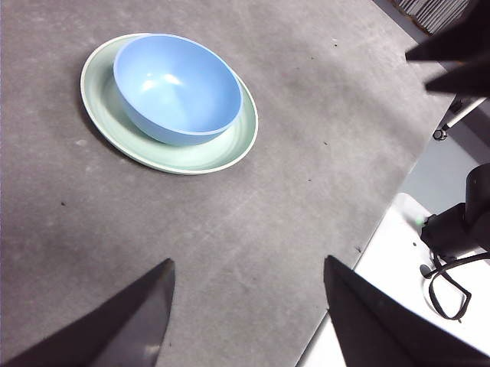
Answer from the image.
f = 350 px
the blue bowl breadth ... 14.0 cm
the green plate camera range ... 40.6 cm
the blue bowl range from camera ... 43.4 cm
